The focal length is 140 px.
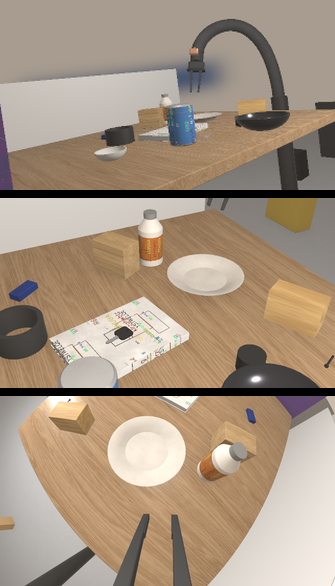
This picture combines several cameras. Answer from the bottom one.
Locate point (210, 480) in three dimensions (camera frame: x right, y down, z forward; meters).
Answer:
(0.096, -0.024, 0.295)

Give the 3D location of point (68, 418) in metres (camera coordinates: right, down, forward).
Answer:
(-0.216, -0.157, 0.212)

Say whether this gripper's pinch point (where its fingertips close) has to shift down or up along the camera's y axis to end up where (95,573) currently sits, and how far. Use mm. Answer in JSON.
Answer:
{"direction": "down", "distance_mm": 631}

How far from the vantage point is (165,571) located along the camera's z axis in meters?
0.269

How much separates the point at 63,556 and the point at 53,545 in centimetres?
13.5

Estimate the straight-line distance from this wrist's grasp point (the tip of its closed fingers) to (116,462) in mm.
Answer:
169

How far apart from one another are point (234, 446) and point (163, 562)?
269 millimetres

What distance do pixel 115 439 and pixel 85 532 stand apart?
8.57 inches

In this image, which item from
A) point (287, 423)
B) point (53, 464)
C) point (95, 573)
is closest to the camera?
point (53, 464)

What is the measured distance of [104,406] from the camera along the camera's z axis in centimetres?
29.8

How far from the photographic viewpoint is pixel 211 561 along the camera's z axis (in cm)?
28.9

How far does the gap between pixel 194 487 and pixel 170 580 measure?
22.6 cm

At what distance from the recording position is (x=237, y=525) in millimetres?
313

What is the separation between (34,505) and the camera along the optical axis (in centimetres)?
81.1

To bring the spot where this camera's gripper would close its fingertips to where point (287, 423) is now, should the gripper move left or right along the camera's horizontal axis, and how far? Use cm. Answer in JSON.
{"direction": "right", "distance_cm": 63.7}

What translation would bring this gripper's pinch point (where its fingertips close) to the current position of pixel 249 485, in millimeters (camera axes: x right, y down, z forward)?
(240, -48, 166)

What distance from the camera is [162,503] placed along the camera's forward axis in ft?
0.951

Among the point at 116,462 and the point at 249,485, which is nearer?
the point at 116,462

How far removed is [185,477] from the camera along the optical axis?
306mm

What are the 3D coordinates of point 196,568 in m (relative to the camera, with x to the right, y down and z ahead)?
(0.068, 0.184, 0.281)

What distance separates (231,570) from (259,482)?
0.918ft

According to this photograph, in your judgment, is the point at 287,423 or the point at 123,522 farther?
the point at 287,423

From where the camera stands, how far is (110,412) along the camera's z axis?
29.9 centimetres

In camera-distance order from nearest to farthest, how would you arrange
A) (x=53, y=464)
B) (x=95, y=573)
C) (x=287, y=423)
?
(x=53, y=464) < (x=287, y=423) < (x=95, y=573)

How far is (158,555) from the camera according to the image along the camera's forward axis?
27.3 cm

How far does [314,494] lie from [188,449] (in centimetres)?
39.4
